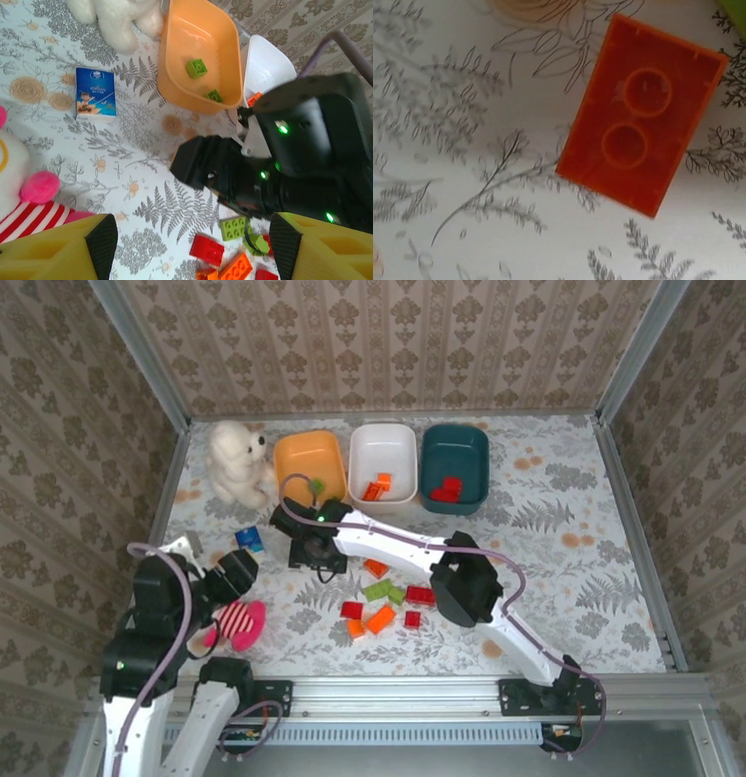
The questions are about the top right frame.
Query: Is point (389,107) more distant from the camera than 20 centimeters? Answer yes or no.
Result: no
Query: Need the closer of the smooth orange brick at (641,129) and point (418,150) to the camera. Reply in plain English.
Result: Between the smooth orange brick at (641,129) and point (418,150), the one closer to the camera is the smooth orange brick at (641,129).
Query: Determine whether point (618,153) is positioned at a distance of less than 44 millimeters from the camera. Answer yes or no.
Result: no
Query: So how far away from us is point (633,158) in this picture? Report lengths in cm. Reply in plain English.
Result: The camera is separated from point (633,158) by 10.9 centimeters.
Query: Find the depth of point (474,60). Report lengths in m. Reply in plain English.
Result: The estimated depth of point (474,60) from the camera is 0.143 meters.
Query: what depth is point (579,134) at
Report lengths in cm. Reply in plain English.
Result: Point (579,134) has a depth from the camera of 11.1 centimeters.
